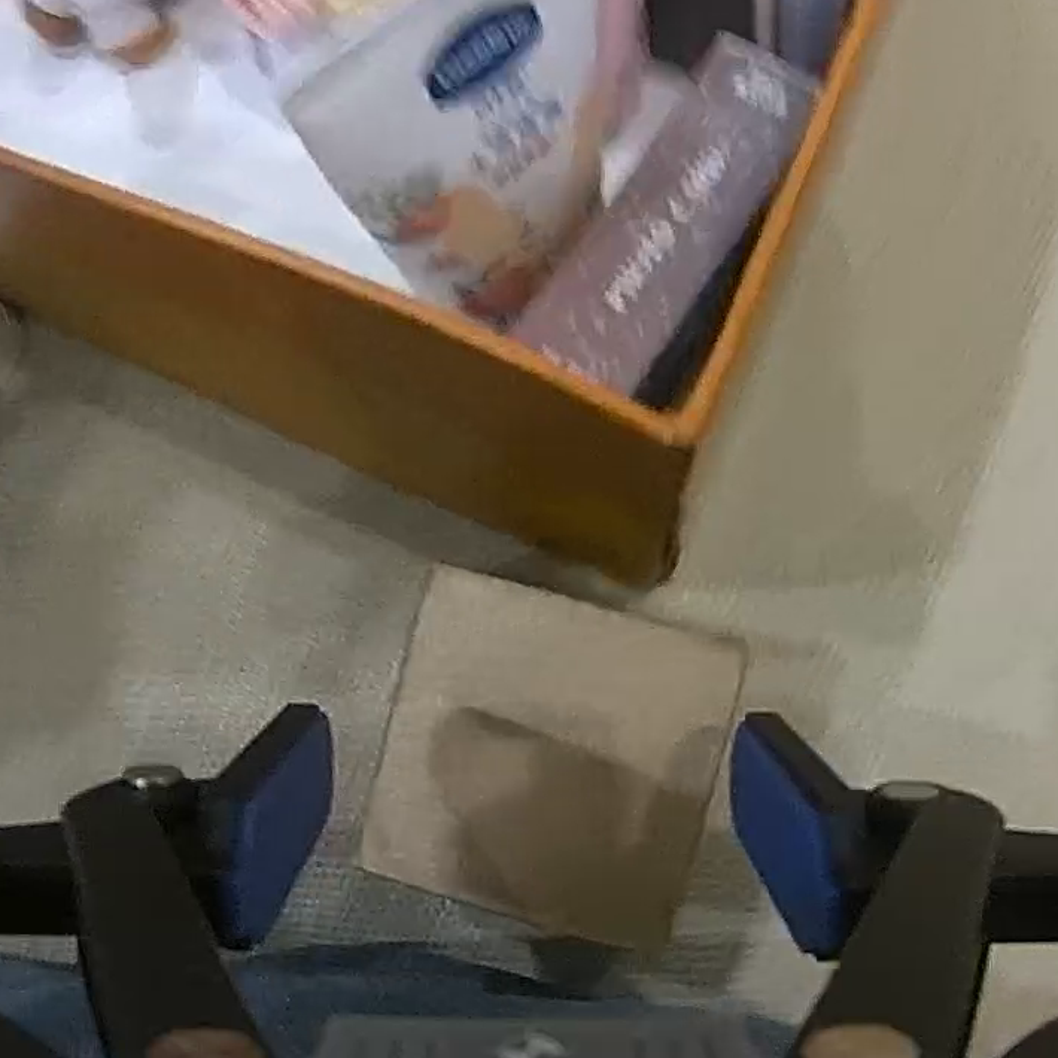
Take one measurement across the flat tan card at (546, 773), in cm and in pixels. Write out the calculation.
Physical size ~ 5.5 cm
Endpoints: (507, 916), (593, 606)
Size in pixels = sqrt((593 - 507)**2 + (916 - 606)**2) = 322 px
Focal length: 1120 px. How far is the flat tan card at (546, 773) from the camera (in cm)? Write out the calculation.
Distance from the camera = focal length * physical size / size in pixels = 1120 * 5.5 / 322 = 19.1 cm
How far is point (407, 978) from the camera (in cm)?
21.3
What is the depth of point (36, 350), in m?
0.257
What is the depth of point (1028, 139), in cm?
27.2
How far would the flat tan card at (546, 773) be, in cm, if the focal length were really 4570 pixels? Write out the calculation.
Distance from the camera = focal length * physical size / size in pixels = 4570 * 5.5 / 322 = 78.1 cm
